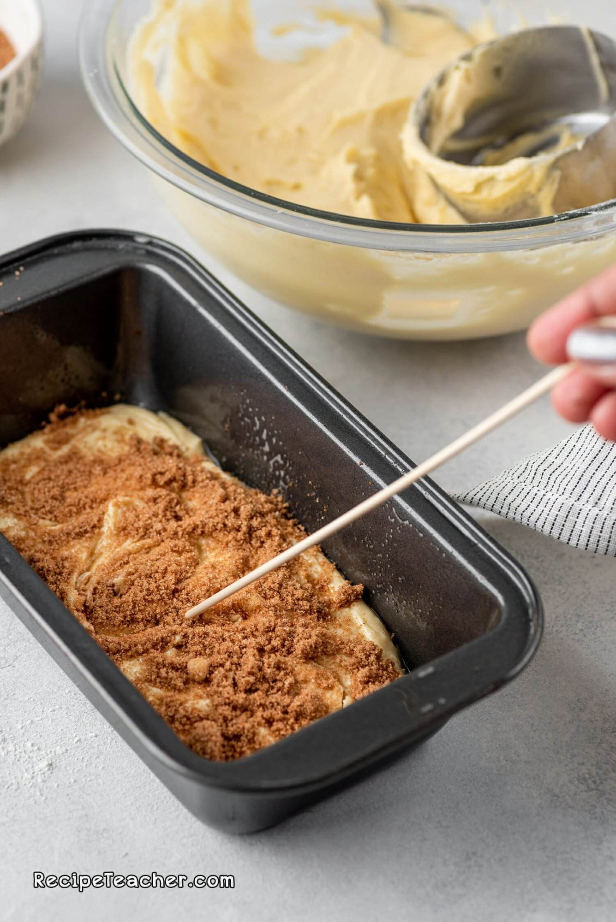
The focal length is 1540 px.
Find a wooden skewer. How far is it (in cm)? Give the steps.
Location: (392, 487)
Edge pixels: (187, 617), (572, 365)
Span in the image = √((572 - 187)² + (617 - 365)²) = 460 px
True span ≈ 17.5 cm
Distance = focal length · true span / span in the image = 1540 · 17.5 / 460 = 58.6 cm
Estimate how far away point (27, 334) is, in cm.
74.3
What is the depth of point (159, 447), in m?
0.755
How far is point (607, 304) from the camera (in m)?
0.549
